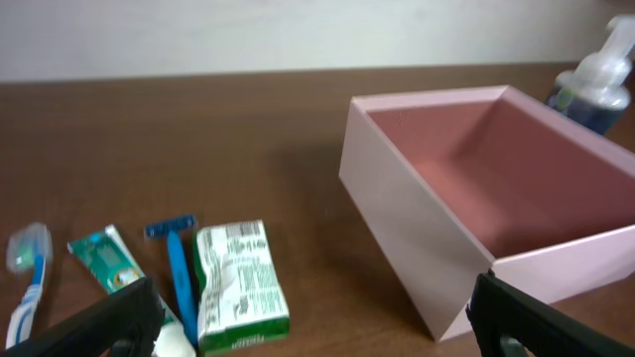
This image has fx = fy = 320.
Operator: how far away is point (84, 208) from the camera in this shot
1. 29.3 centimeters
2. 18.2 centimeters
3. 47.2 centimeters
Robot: 1
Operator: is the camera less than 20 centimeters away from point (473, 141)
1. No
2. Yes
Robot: 1
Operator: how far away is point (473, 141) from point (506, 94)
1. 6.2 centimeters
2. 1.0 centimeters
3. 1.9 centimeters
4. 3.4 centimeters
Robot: 1
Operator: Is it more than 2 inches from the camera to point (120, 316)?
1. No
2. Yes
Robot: 2
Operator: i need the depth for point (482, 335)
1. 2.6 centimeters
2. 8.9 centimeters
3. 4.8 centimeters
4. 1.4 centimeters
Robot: 2
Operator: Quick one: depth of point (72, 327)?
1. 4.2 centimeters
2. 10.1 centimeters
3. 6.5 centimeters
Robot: 3
